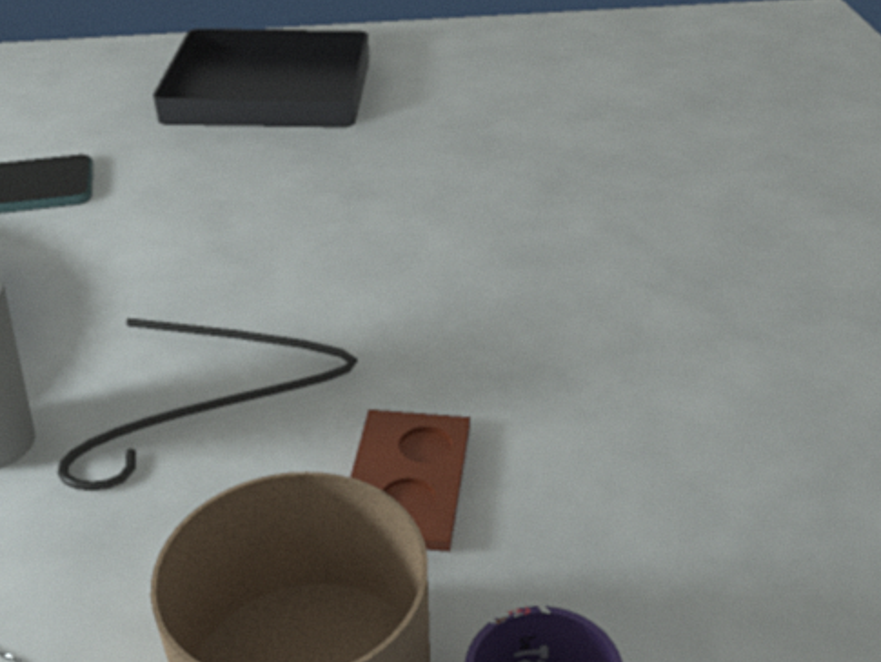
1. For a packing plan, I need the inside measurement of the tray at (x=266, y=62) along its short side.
141 mm
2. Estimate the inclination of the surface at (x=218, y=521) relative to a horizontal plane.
90°
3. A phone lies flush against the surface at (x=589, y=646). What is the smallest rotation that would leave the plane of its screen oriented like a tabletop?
90°
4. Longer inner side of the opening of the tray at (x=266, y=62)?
161 mm
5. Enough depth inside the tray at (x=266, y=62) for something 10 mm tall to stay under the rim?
Yes
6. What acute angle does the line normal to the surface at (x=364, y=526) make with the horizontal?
0°
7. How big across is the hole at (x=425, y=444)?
30 mm
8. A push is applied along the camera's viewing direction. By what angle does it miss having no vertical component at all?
37°
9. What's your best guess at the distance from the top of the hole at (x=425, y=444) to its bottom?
5 mm
